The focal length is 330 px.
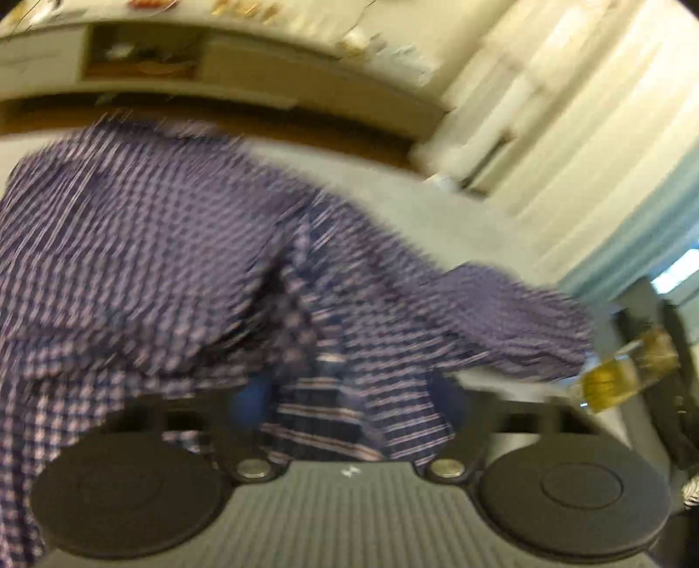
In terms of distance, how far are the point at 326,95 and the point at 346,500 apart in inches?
54.57

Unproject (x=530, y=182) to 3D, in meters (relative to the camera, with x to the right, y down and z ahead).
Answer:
(0.916, -0.591, 1.404)

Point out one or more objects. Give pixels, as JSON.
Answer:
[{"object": "blue-and-white checked shirt", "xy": [153, 245]}]

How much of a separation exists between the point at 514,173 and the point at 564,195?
0.297 m

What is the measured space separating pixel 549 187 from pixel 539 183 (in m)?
0.058

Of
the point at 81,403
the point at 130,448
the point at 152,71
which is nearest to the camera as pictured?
the point at 130,448

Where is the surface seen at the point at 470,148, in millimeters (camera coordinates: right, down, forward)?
(606, -758, 1448)

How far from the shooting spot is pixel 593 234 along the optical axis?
3.930ft

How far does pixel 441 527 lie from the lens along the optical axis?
0.047 metres

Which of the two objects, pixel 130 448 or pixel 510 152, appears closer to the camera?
pixel 130 448

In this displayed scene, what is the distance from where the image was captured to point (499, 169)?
151.1cm

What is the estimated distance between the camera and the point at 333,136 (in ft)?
4.427

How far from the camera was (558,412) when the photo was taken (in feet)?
0.249

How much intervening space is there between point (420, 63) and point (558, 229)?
106.4 cm

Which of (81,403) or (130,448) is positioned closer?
(130,448)

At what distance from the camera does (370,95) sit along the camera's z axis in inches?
46.59

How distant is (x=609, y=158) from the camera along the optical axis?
104.2 centimetres

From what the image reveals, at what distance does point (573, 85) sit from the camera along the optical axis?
1.051 meters
